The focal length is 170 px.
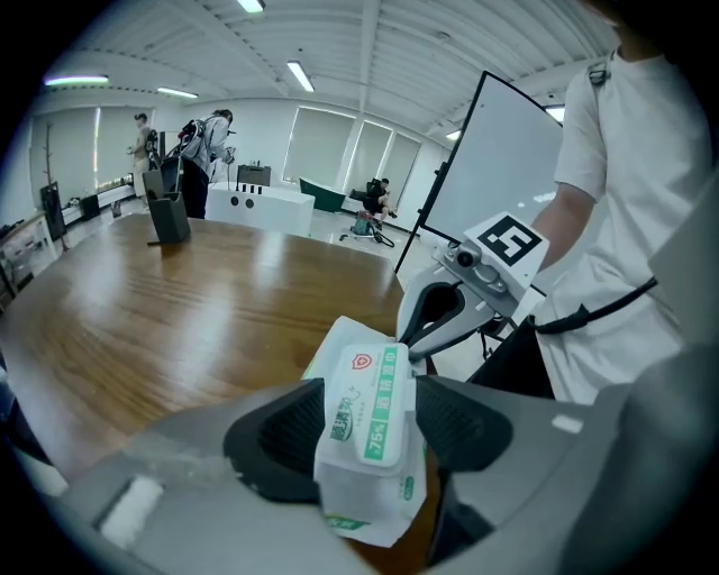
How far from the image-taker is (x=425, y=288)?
0.592ft

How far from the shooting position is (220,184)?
4.985 feet

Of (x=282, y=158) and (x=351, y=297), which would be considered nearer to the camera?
(x=351, y=297)

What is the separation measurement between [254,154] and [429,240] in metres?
5.13

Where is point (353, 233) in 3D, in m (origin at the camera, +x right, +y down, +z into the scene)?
(-0.198, -1.146, 3.197)

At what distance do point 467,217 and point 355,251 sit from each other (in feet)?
2.07

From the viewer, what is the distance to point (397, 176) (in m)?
3.71

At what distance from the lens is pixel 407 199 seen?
3955 mm

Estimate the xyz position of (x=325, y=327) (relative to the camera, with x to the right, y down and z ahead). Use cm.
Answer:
(-5.2, 4.9, 22.6)

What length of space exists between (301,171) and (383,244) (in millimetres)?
2947

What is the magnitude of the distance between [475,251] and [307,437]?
8.43 inches

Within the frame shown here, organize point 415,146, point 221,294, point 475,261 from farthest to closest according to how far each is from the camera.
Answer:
point 415,146
point 221,294
point 475,261

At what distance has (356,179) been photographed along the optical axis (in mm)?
3810

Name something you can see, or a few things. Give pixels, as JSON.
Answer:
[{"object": "pack", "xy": [365, 450]}]

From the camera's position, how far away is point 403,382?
11.7 cm

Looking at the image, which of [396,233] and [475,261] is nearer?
[475,261]

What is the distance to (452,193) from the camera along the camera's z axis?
670 mm

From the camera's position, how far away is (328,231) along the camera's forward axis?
2891 mm
